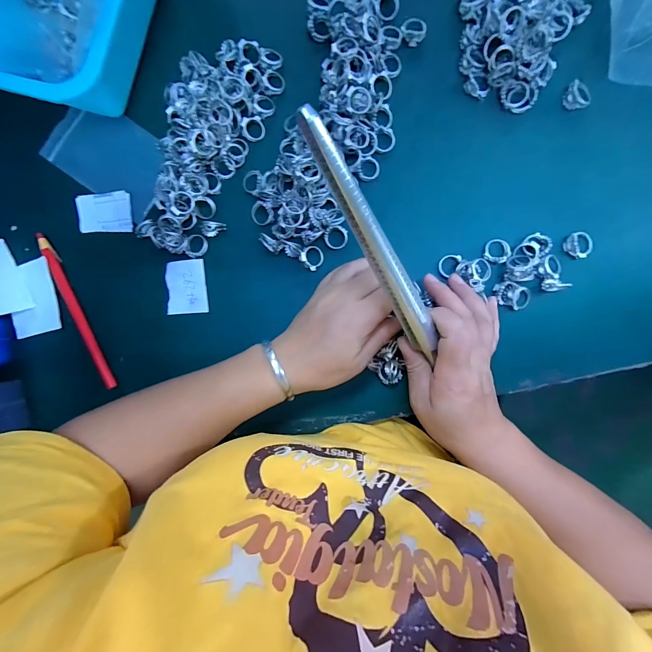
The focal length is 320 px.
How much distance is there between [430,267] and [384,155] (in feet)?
0.381

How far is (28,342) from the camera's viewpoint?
0.338 m

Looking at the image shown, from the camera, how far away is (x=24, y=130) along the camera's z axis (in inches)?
12.27

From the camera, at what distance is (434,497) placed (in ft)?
0.654

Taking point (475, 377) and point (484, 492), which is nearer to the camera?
point (484, 492)

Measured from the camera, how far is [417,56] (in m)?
0.305

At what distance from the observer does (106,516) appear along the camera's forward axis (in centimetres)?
19.1

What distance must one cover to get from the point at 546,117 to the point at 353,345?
0.944ft

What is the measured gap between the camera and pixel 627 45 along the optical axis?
11.50 inches

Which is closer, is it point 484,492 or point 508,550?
point 508,550

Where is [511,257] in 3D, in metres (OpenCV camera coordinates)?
(0.172, -0.063, 0.300)

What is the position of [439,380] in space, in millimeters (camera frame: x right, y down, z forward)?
(86, 41, 244)

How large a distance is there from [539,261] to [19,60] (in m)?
0.517

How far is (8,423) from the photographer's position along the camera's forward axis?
0.301m

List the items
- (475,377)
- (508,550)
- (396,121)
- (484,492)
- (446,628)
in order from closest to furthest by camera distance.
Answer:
(446,628), (508,550), (484,492), (475,377), (396,121)

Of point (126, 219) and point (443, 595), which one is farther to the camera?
point (126, 219)

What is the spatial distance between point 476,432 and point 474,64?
0.328 meters

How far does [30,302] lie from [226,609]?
0.354 meters

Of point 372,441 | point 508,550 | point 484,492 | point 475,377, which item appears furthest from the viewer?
point 372,441

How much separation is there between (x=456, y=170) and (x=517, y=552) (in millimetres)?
304

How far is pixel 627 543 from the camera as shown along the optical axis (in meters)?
0.237

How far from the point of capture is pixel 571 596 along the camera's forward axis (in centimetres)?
15.1

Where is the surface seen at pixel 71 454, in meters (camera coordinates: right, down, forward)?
(-0.159, 0.081, 0.202)
